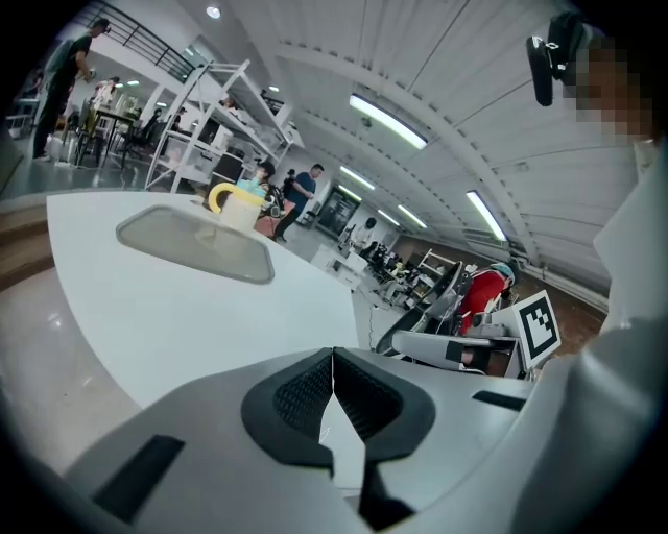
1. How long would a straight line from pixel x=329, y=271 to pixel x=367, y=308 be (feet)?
3.2 feet
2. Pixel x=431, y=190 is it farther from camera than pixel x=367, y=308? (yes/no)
yes
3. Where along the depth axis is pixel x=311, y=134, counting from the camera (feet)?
12.1 feet
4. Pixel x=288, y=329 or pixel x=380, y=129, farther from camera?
pixel x=380, y=129
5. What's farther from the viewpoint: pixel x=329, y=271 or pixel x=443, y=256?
pixel x=443, y=256
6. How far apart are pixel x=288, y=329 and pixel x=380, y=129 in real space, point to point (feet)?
11.7 feet
